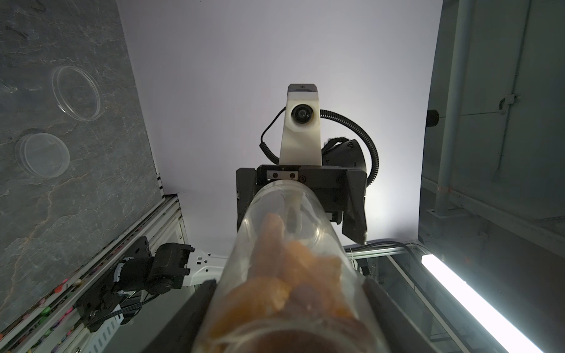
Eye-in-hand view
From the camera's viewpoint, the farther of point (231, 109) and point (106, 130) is point (231, 109).
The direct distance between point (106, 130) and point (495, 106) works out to 307.6cm.
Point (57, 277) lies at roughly 33.0cm from the camera.
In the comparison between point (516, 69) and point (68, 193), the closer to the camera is point (68, 193).
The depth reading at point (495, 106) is 209.1cm.
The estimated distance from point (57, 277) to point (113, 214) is 14.0cm.
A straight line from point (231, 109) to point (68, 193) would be 42.6cm long.
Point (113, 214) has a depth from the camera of 45.0cm.
